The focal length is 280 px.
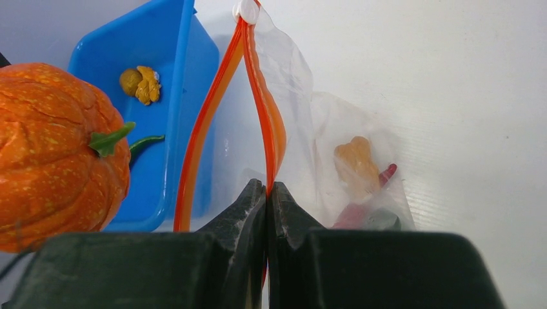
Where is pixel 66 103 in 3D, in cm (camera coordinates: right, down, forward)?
(-7.9, -1.9, 10.6)

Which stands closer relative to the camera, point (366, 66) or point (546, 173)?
point (546, 173)

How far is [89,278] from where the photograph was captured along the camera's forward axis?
0.03m

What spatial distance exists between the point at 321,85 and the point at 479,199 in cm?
24.8

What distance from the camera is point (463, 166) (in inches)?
12.26

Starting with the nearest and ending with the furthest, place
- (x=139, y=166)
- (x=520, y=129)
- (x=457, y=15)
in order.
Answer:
(x=520, y=129), (x=457, y=15), (x=139, y=166)

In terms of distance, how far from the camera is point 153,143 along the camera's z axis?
547 millimetres

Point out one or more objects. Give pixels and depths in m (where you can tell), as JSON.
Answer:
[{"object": "red chili", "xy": [360, 209], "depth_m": 0.338}, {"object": "red-orange zipper", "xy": [265, 116]}]

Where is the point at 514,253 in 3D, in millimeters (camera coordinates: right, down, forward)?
(239, 99, 271)

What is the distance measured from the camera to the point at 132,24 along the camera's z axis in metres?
0.51

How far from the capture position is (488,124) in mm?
313

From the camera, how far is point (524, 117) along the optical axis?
300 mm

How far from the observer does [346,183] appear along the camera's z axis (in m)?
0.36

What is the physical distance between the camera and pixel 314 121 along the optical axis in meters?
0.41

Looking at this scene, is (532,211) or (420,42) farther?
(420,42)

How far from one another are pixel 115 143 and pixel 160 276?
10.9 cm

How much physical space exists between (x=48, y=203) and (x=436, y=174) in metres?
0.35

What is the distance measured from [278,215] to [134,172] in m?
0.53
